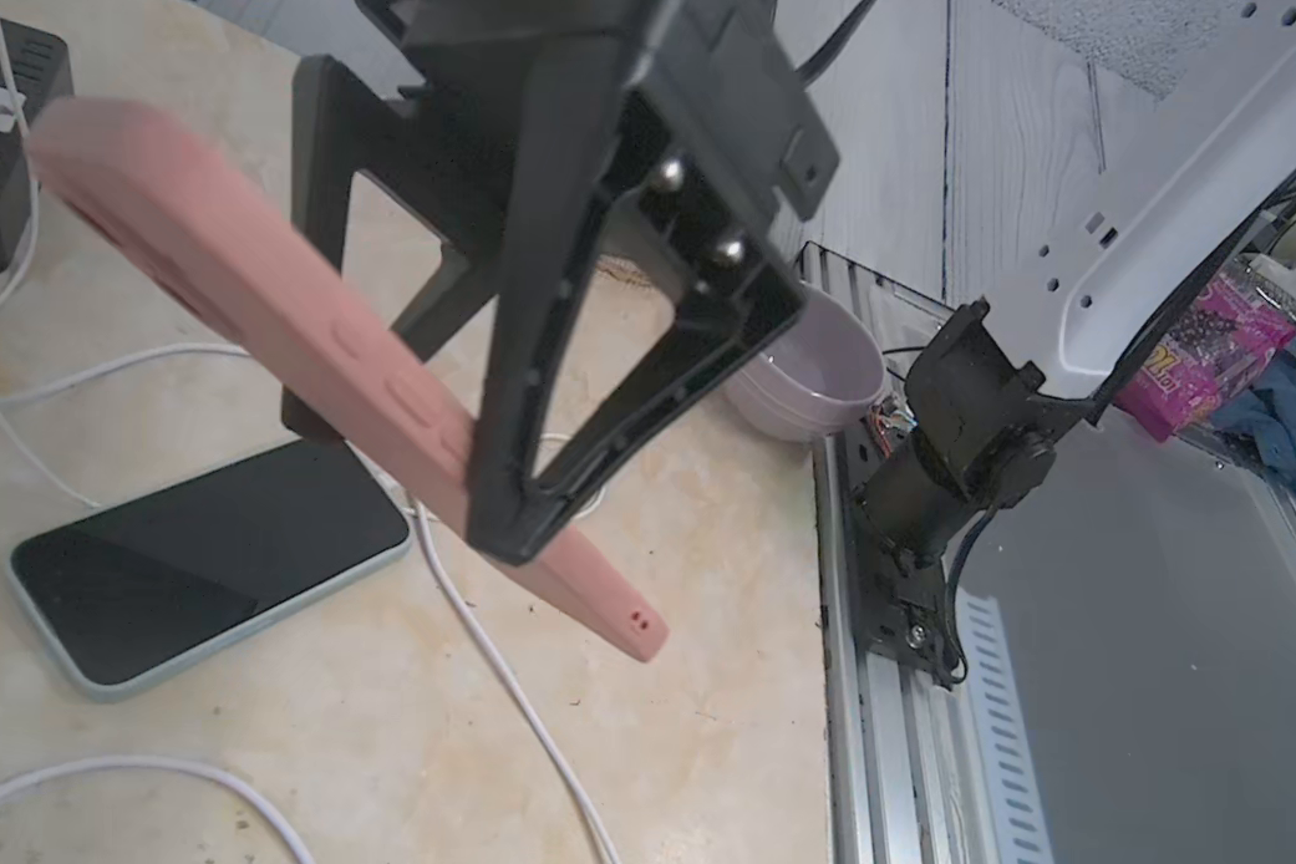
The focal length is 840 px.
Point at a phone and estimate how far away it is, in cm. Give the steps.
Location: (172, 574)
Opposite edges: (175, 485), (249, 635)
Size in the image = √((249 − 175)² + (635 − 485)²) = 167 px
True size ≈ 7.1 cm
Distance from the camera = focal length × true size ÷ size in the image = 840 × 7.1 ÷ 167 = 35.7 cm
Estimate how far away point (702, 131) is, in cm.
14.1
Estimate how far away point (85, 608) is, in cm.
31.4
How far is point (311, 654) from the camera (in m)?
0.345
